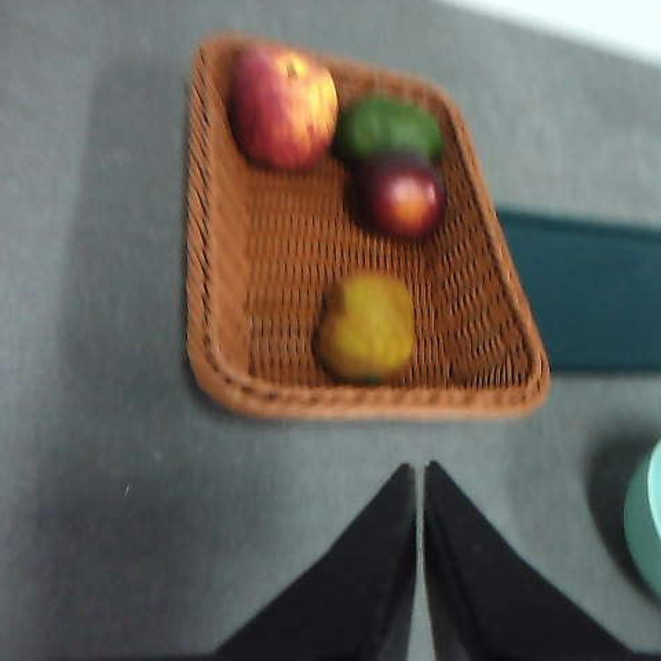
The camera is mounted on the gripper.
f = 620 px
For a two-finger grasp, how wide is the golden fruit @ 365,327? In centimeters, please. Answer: 5.3 cm
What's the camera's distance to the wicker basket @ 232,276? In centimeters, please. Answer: 35.0 cm
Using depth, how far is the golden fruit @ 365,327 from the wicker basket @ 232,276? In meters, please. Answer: 0.082 m
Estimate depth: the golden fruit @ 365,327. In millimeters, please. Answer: 338 mm
